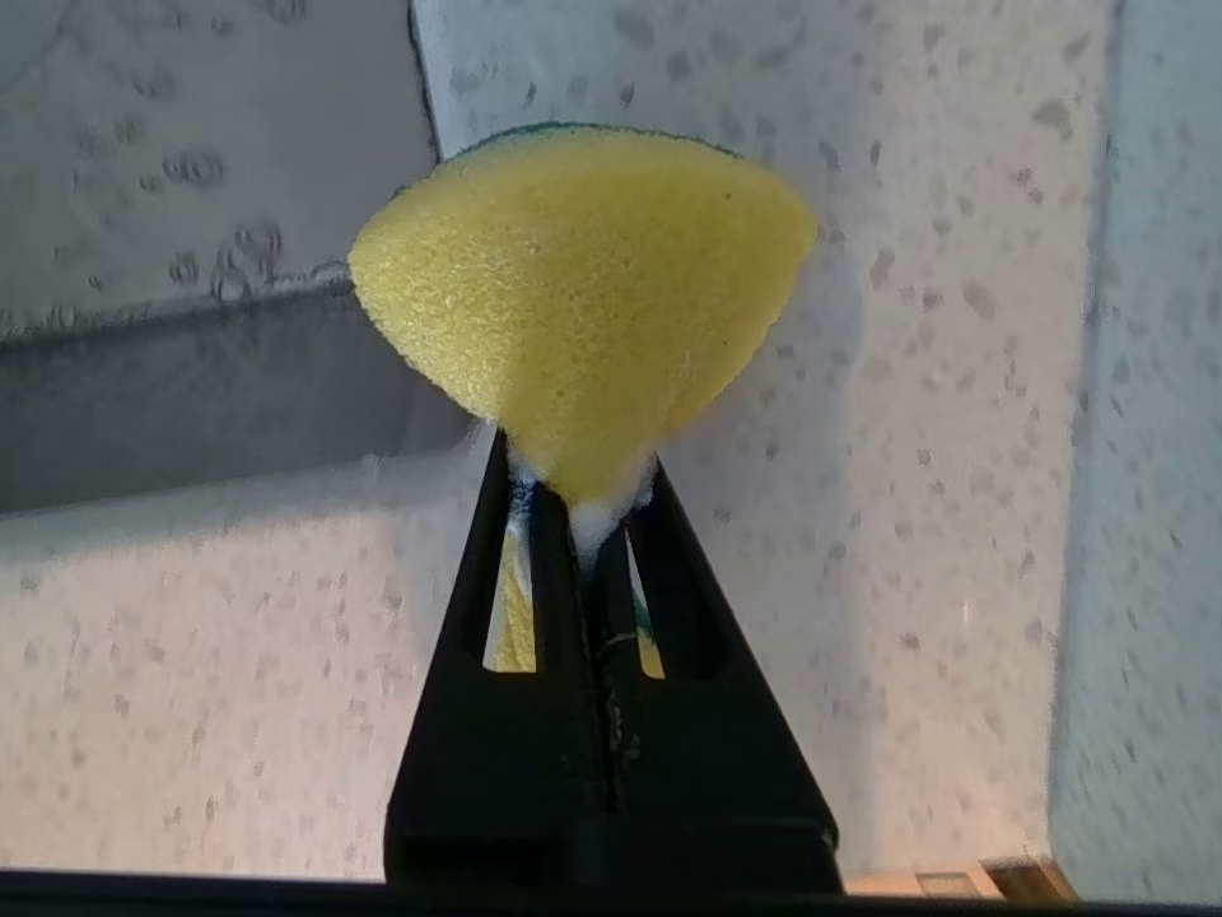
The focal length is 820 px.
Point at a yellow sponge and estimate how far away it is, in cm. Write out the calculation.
Position in the image: (574, 269)
Endpoints: (460, 402), (694, 140)
Size in the image = sqrt((694 - 460)^2 + (402 - 140)^2) = 351 px
Actual size ≈ 4.2 cm
Distance from the camera = focal length * actual size / size in the image = 820 * 4.2 / 351 = 9.8 cm
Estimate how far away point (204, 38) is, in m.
0.33
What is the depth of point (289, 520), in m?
0.15
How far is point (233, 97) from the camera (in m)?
0.33
